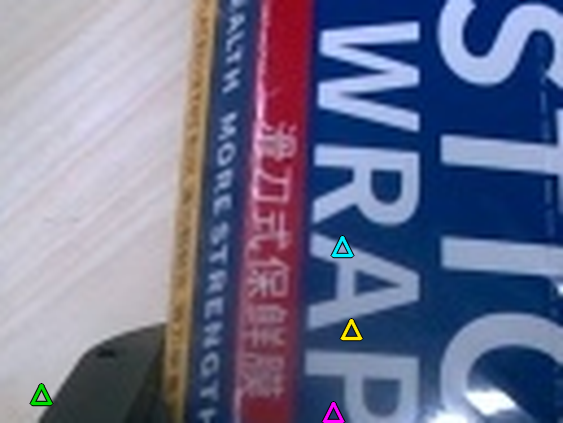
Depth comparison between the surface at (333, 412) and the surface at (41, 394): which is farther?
surface at (41, 394)
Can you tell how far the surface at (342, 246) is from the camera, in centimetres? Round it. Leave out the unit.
8
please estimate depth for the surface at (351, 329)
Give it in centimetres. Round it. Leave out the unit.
7
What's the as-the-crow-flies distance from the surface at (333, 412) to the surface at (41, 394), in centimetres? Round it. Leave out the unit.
21
